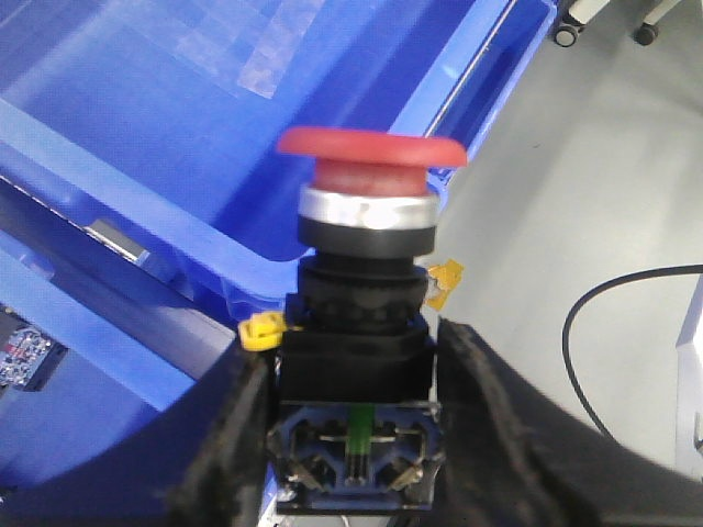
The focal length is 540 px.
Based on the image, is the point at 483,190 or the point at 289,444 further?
the point at 483,190

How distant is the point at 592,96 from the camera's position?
5.050ft

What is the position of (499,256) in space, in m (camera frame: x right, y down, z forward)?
(0.363, 0.043, 1.334)

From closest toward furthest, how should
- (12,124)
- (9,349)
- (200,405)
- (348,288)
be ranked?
(200,405), (348,288), (12,124), (9,349)

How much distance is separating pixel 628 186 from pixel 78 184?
4.889 ft

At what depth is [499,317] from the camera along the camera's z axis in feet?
4.197

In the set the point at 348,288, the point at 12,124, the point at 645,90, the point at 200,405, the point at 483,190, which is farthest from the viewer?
the point at 645,90

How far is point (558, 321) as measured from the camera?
128.9cm

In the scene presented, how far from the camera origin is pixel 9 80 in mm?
392

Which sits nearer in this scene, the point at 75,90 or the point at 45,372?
the point at 45,372

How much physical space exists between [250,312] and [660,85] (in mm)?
1697

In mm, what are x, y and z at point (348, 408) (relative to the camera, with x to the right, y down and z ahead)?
(-1, 35, 111)

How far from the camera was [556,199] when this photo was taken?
4.606 ft

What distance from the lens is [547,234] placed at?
1.365m

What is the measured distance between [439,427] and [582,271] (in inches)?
52.87

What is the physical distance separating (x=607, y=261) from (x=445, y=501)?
1392mm

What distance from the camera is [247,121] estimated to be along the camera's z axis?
1.407 feet

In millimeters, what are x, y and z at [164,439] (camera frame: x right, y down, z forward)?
(-26, 28, 75)

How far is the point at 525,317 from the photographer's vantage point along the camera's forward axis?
1285 mm

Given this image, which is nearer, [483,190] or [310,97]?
[310,97]

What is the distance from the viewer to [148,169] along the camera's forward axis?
39.7 cm

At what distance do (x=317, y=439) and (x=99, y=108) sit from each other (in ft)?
1.215

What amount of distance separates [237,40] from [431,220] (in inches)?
15.46
